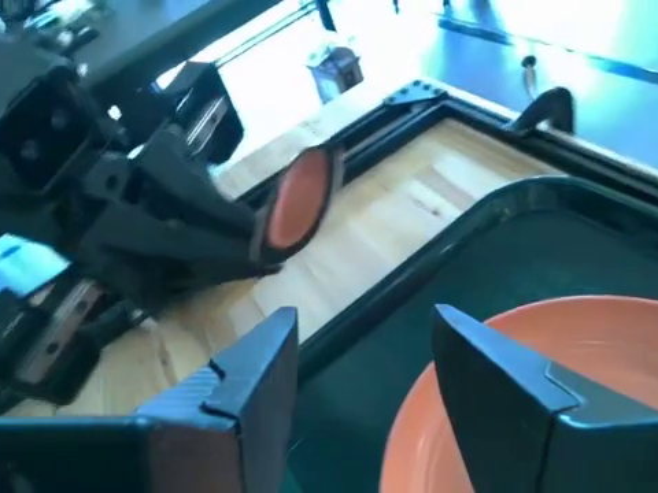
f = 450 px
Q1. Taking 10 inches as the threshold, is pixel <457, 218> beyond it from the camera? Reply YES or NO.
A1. YES

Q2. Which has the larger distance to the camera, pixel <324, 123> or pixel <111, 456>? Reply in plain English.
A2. Pixel <324, 123> is farther.

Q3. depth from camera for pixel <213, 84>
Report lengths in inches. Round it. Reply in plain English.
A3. Looks like 10 inches.

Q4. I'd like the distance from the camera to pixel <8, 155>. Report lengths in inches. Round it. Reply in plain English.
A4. Looks like 7 inches.

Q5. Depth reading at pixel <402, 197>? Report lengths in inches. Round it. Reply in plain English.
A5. Roughly 19 inches.

